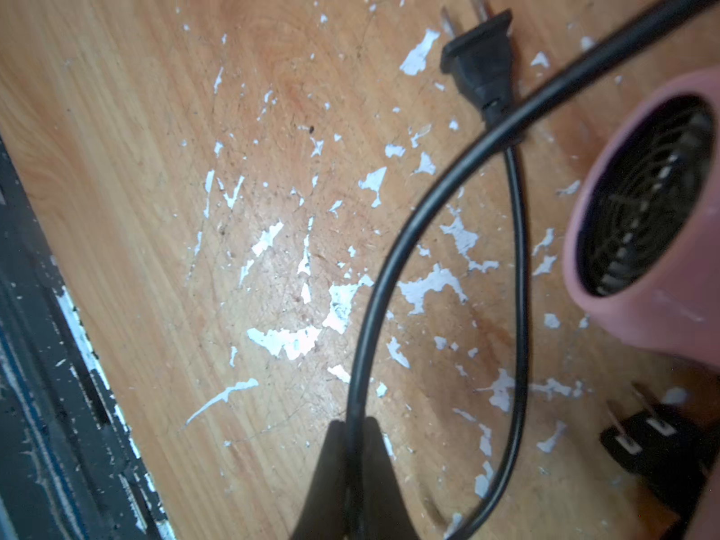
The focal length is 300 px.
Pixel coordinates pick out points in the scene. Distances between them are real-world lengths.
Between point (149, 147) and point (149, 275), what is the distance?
66mm

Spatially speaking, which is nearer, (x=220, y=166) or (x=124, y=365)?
(x=220, y=166)

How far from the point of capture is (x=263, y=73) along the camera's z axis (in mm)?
146

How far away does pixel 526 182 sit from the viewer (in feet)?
0.418

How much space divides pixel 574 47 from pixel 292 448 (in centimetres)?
21.1

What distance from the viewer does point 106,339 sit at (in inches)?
6.94

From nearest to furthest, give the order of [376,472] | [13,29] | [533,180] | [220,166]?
[376,472], [533,180], [220,166], [13,29]

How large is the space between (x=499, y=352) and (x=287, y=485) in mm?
125

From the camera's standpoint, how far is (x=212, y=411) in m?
0.165

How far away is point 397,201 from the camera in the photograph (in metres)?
0.138

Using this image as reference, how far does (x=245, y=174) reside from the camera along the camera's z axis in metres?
0.152

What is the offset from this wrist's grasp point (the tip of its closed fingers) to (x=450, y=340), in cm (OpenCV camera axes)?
(4.2, -1.9, 4.2)

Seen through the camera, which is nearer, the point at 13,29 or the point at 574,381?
the point at 574,381

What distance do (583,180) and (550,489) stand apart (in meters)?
0.123

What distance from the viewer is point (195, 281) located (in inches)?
6.38

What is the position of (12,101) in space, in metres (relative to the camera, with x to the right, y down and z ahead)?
(-0.213, -0.096, 0.178)

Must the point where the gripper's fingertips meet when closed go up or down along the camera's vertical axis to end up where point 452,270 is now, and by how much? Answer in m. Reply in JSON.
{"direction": "up", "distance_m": 0.049}

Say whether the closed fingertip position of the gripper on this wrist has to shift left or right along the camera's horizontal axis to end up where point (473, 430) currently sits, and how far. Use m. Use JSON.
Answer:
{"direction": "right", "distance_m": 0.052}

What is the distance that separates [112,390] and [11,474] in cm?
10.5

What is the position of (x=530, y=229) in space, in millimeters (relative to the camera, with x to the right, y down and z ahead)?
(72, -16, 128)

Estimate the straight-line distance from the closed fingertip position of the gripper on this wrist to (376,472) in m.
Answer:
0.025

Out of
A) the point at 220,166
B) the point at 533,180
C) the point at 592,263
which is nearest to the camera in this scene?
the point at 592,263

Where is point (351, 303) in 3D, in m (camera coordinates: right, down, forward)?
(-0.005, 0.015, 0.146)

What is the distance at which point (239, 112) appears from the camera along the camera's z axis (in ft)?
0.492

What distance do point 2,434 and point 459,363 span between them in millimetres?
295

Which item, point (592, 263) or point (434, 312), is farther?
point (434, 312)

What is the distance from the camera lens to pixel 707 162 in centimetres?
6.8
